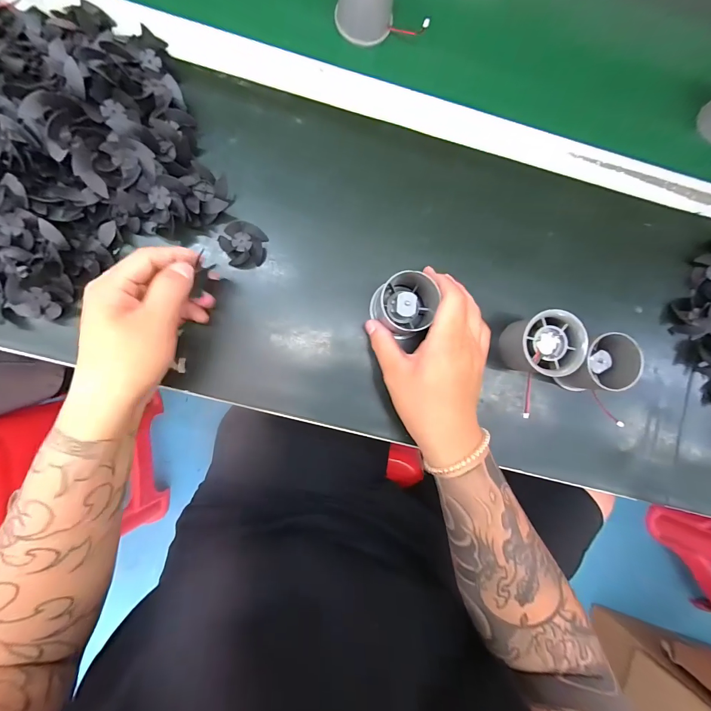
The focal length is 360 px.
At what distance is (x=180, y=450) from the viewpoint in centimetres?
105.2

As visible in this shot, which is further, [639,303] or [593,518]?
[593,518]

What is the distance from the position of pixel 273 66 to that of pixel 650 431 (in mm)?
523

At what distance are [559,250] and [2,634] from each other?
0.556 metres

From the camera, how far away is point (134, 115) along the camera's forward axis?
29.9 cm

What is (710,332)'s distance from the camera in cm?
35.1

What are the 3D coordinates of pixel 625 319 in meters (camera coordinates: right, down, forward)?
(0.278, -0.037, 0.366)

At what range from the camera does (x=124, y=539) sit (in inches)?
34.77

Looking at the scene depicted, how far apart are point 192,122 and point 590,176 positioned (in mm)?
383

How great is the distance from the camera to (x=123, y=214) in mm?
315

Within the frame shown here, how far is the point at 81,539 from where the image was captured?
26.6 centimetres

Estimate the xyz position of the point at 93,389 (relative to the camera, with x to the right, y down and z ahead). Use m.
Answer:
(-0.182, 0.023, 0.247)

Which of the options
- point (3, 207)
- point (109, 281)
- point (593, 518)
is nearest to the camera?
point (109, 281)

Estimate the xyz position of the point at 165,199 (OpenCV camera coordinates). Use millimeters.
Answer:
(-159, -130, 298)

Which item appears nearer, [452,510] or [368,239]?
[452,510]

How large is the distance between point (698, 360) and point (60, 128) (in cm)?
60.9

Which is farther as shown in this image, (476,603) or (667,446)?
(667,446)

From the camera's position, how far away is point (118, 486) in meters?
0.286

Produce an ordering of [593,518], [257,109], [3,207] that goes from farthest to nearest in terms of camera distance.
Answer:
[593,518] → [257,109] → [3,207]

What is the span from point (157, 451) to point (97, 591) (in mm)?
803

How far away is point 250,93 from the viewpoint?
0.339 metres

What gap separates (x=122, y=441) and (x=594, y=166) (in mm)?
499

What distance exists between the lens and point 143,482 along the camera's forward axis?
894mm
